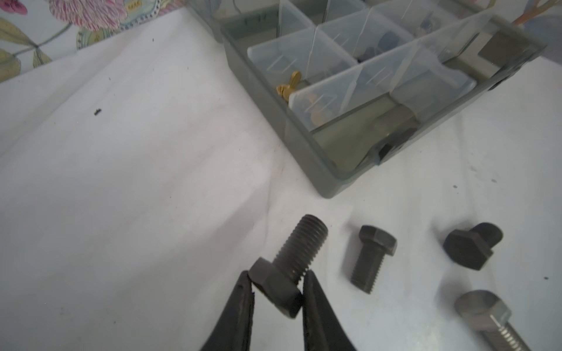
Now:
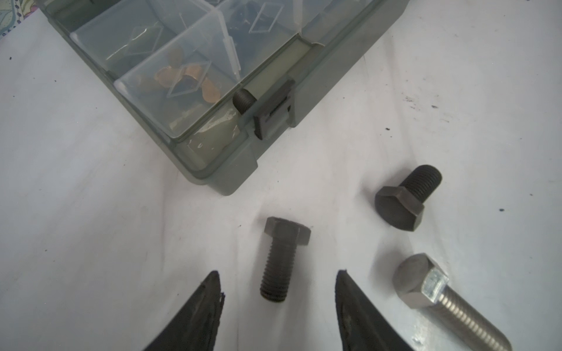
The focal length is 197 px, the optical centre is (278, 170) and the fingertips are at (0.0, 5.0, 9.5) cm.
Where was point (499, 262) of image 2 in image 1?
[543, 318]
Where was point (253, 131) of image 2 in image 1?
[378, 155]
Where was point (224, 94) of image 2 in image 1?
[326, 121]
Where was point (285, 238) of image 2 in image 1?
[384, 244]
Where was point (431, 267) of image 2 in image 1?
[497, 300]
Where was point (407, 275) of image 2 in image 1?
[471, 303]
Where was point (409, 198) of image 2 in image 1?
[482, 242]
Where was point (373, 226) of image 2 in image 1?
[440, 258]
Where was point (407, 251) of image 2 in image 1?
[467, 286]
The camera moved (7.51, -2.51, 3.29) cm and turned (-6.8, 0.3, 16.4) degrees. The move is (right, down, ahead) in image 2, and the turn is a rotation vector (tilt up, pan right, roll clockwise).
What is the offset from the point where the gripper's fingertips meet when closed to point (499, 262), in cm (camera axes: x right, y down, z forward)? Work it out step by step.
In image 1: (543, 318)
Lens distortion: small
Without the rotation = (543, 318) rotated by (6.8, -0.3, -16.4) degrees = (552, 211)
Disparity in x = 552 - 499 = 53 px
Pixels from centre = 552 - 278 = 274 px
Depth = (focal length · move right - pixels from centre · move ahead) / disparity = (197 · 7.51 - 274 · 3.29) / 53 = (1479.47 - 901.46) / 53 = 578.01 / 53 = 10.9 cm
Right of the camera ≈ 12.3 cm
Down from the camera ≈ 4.8 cm
Offset = (right, down, depth) - fingertips = (12.3, 4.8, 10.9) - (0.0, 5.0, 9.5) = (12.3, -0.2, 1.4) cm
Between the fingers? no
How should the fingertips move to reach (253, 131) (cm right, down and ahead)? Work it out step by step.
In image 1: (378, 155)
Lens distortion: small
Without the rotation = (378, 155) rotated by (6.8, -0.3, -16.4) degrees = (367, 103)
Disparity in x = 367 - 253 = 114 px
Pixels from centre = 367 - 278 = 89 px
Depth = (focal length · move right - pixels from centre · move ahead) / disparity = (197 · 7.51 - 89 · 3.29) / 114 = (1479.47 - 292.81) / 114 = 1186.66 / 114 = 10.4 cm
Right of the camera = (x - centre x) · depth / focal length = (253 - 278) · 10.4 / 197 = -1.3 cm
Down from the camera = (y - centre y) · depth / focal length = (131 - 170) · 10.4 / 197 = -2.1 cm
Offset = (right, down, depth) - fingertips = (-1.3, -2.1, 10.4) - (0.0, 5.0, 9.5) = (-1.3, -7.1, 0.9) cm
Between the fingers? no
